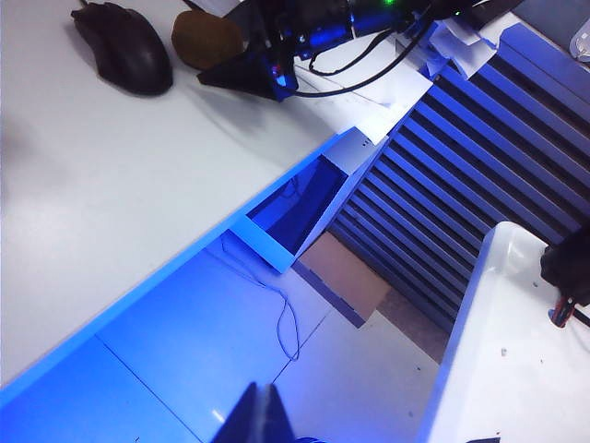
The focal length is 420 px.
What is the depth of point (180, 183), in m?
0.344
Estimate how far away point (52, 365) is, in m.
0.251
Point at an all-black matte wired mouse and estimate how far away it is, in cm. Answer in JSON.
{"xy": [127, 48], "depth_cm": 36.8}
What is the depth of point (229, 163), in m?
0.377
